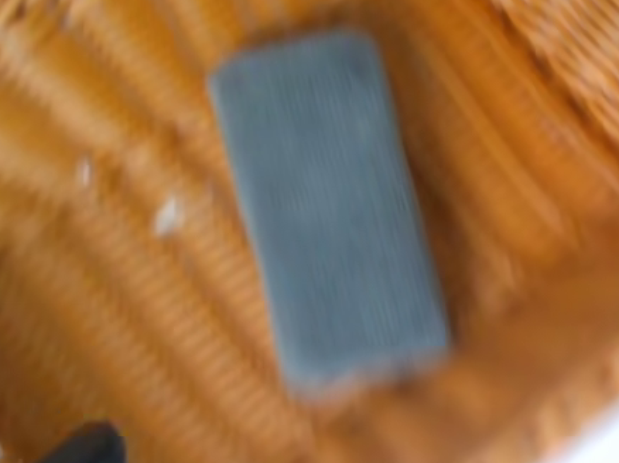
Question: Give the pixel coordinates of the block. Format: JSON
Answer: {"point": [327, 205]}

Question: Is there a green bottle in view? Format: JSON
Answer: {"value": false}

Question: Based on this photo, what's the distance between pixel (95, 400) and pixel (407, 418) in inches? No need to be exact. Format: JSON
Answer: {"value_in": 4}

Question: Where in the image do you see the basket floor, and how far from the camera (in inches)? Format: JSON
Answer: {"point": [525, 134], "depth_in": 12}

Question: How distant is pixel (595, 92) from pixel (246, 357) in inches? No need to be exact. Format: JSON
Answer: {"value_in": 6}

